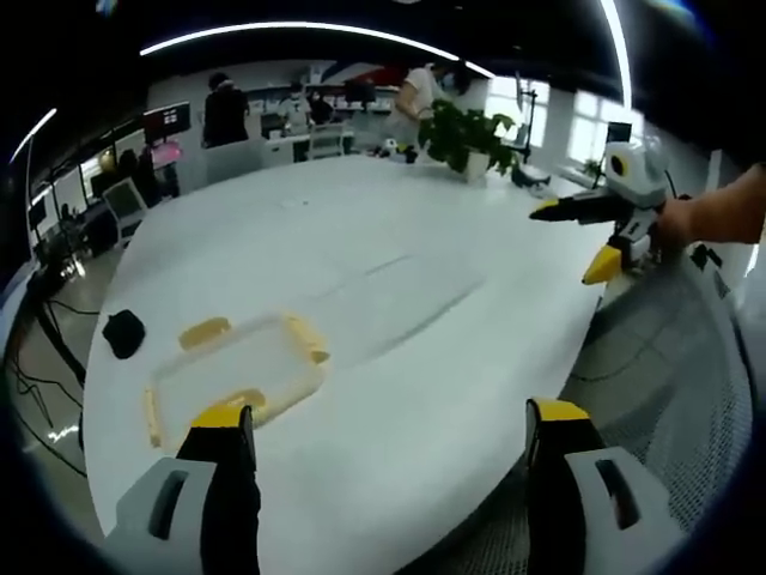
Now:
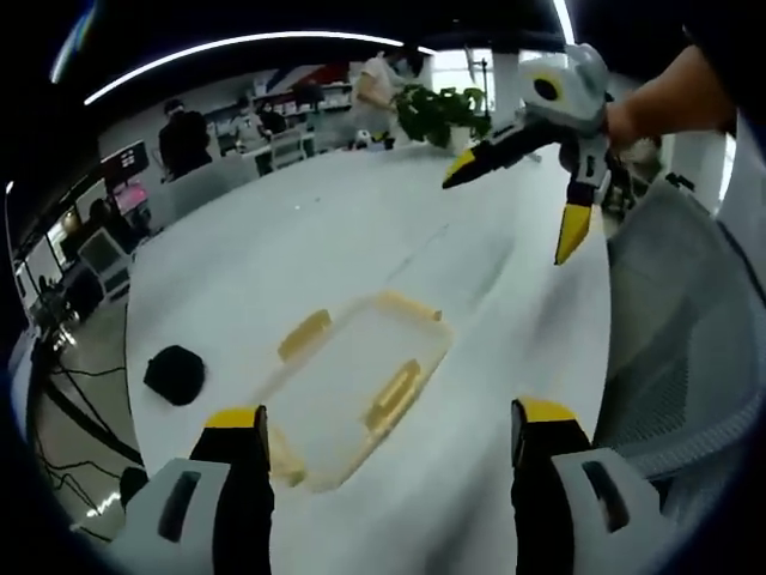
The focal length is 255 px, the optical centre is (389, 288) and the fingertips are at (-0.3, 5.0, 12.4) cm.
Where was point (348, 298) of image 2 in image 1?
[264, 309]
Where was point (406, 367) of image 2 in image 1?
[245, 392]
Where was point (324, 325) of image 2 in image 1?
[224, 329]
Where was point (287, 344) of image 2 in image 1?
[187, 336]
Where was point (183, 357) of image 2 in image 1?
[131, 322]
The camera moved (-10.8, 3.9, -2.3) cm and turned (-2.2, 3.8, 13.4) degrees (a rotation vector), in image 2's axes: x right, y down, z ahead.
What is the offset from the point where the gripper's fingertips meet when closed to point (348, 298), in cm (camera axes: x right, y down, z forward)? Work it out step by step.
Same point in image 1: (264, 309)
Lens distortion: too large to triangulate
Depth by eye ≈ 28.4 cm
Right of the camera = (x - centre x) * depth / focal length = (348 - 389) * 28.4 / 255 = -4.6 cm
Down from the camera = (y - centre y) * depth / focal length = (298 - 288) * 28.4 / 255 = 1.1 cm
From the fingertips = (right, down, depth) - fingertips = (-4.6, 1.1, 28.4) - (-0.3, 5.0, 12.4) = (-4.3, -3.9, 16.0) cm
Between the fingers? no
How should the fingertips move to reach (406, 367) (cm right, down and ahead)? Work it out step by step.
Same point in image 1: (245, 392)
Lens distortion: too large to triangulate
Depth by eye ≈ 17.1 cm
Right of the camera ≈ 1.1 cm
Down from the camera ≈ 5.5 cm
From the fingertips = (right, down, depth) - fingertips = (1.1, 5.5, 17.1) - (-0.3, 5.0, 12.4) = (1.4, 0.5, 4.7) cm
Between the fingers? no
